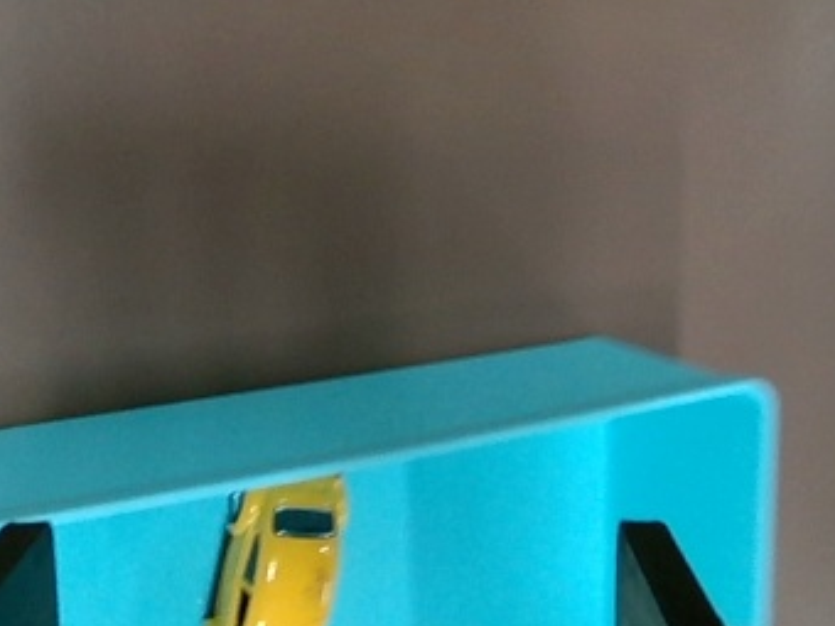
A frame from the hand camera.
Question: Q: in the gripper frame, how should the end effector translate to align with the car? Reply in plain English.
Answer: The gripper is lined up with the car once it moves 3.3 cm to the left and 9.9 cm down.

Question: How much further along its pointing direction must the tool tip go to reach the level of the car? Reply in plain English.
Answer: Moving straight along its axis, the tool tip reaches the level of the car after 16.3 cm.

